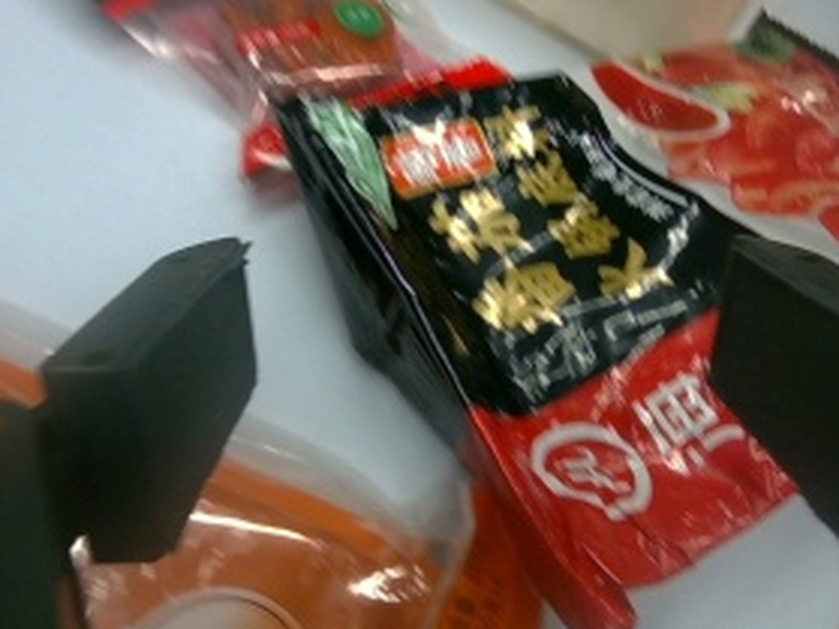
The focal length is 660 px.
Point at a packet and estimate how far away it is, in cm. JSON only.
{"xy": [527, 260], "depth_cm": 17.2}
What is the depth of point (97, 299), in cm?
17.0
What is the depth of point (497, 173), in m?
0.19
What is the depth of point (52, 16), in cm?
23.0
